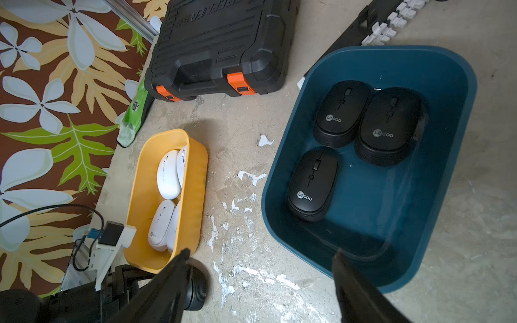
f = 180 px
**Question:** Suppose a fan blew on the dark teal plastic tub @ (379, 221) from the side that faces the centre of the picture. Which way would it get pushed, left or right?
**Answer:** Right

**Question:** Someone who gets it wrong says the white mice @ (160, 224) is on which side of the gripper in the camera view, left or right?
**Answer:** Right

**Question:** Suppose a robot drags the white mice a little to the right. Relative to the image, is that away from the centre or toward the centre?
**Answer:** Toward the centre

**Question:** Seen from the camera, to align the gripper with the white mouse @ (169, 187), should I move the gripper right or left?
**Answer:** Left

